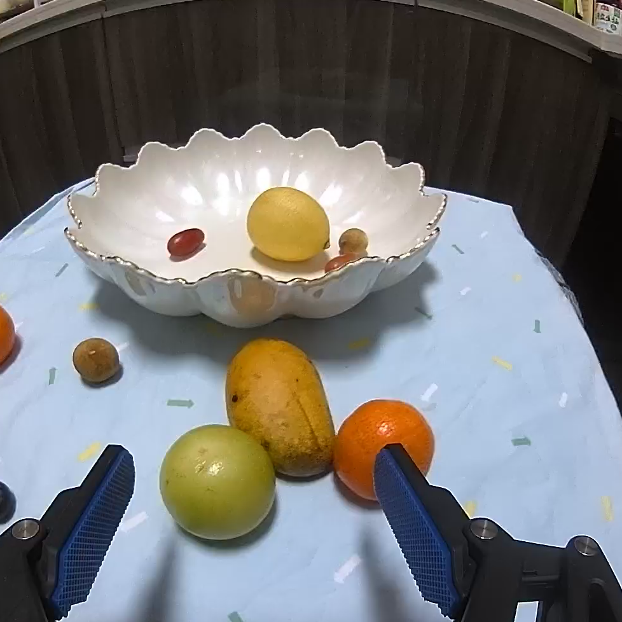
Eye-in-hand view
To crop this photo so the mango at x=277, y=400 stays in but the orange at x=376, y=423 is cut off, which side should I trim from, left or right? right
If the camera pans steadily, which direction, left or right, keeps the red cherry tomato at x=189, y=240 in view the longest? left
If depth keying removed only the more distant of the red cherry tomato at x=189, y=240 and the mango at x=277, y=400, would the mango at x=277, y=400 stay in the picture? yes
Were both items moved onto the same ray from the camera without changing their distances, which would be the occluder, the red cherry tomato at x=189, y=240 or the orange at x=376, y=423? the orange
If you stood in front of the camera facing into its lens, which hand would be on the side of the cloth at x=478, y=340: right or left? left
Once the picture is given a quarter turn to the left, is the mango at x=277, y=400 positioned higher or lower than the orange at x=376, y=423? lower
